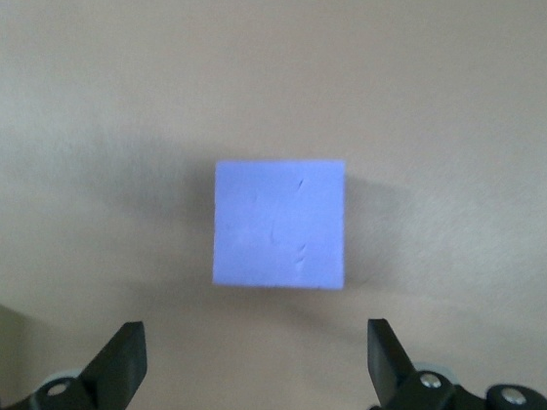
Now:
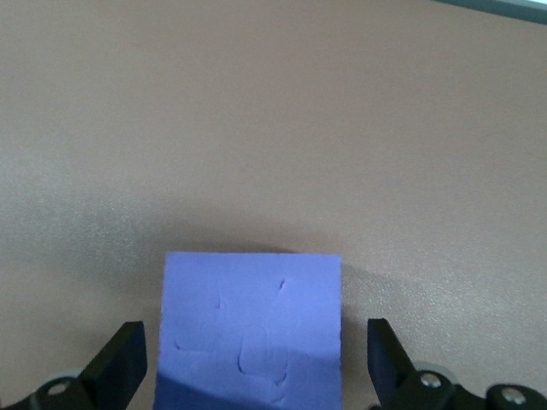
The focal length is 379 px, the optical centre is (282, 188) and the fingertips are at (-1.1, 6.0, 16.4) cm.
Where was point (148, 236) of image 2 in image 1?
[193, 156]
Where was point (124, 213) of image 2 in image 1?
[172, 138]
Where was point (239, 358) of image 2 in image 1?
[272, 232]
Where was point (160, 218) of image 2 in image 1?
[202, 141]
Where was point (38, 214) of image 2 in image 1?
[103, 143]
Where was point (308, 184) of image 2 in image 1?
[320, 110]
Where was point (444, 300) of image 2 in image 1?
[429, 202]
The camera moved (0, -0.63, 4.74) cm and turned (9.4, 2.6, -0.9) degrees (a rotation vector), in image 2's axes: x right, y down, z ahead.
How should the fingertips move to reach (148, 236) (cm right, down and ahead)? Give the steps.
Match in image 1: (193, 156)
Lens distortion: small
With the camera's turn undone = (193, 156) rotated by (-9.4, -2.6, 0.9) degrees = (175, 217)
Disparity in x = 175 - 148 = 27 px
Pixels from centre = 175 - 282 = -107 px
Depth = (focal length × move right - pixels from centre × move ahead) / disparity = (379 × 0 - (-107) × 4.74) / 27 = (0 - (-507.18)) / 27 = 507.18 / 27 = 18.8 cm
Right of the camera = (x - centre x) × depth / focal length = (148 - 282) × 18.8 / 379 = -6.6 cm
Down from the camera = (y - centre y) × depth / focal length = (236 - 188) × 18.8 / 379 = 2.4 cm
From the fingertips = (right, down, depth) - fingertips = (-6.6, 2.4, 18.8) - (-1.1, 6.0, 16.4) = (-5.5, -3.6, 2.4) cm
Between the fingers? no
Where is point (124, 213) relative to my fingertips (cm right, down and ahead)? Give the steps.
Match in image 1: (172, 138)
Lens distortion: small
With the camera's turn undone = (172, 138) rotated by (-9.4, -2.6, 0.9) degrees = (154, 198)
Disparity in x = 154 - 124 = 30 px
Pixels from centre = 154 - 282 = -128 px
Depth = (focal length × move right - pixels from centre × move ahead) / disparity = (379 × 0 - (-128) × 4.74) / 30 = (0 - (-606.72)) / 30 = 606.72 / 30 = 20.2 cm
Right of the camera = (x - centre x) × depth / focal length = (124 - 282) × 20.2 / 379 = -8.4 cm
Down from the camera = (y - centre y) × depth / focal length = (213 - 188) × 20.2 / 379 = 1.3 cm
From the fingertips = (right, down, depth) - fingertips = (-8.4, 1.3, 20.2) - (-1.1, 6.0, 16.4) = (-7.3, -4.7, 3.8) cm
Between the fingers? no
